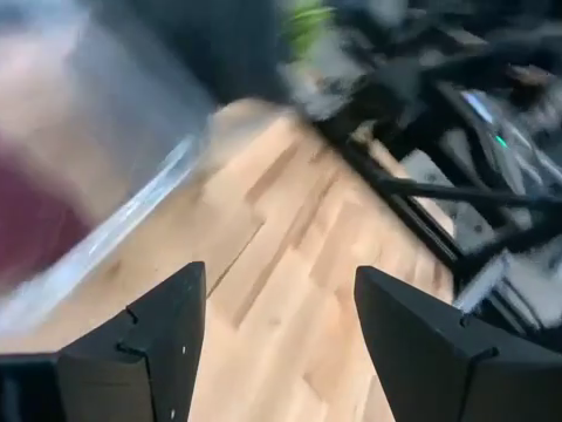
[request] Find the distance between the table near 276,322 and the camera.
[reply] 0.435 m
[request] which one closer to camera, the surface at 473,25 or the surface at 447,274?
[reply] the surface at 473,25
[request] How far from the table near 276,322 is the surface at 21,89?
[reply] 0.379 m
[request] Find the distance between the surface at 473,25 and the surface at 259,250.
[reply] 0.343 m
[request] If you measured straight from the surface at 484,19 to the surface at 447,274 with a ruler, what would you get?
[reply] 0.504 m
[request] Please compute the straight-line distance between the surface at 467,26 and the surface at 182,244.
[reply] 0.383 m
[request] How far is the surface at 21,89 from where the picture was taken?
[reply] 0.383 m
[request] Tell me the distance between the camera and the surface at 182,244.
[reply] 0.412 m
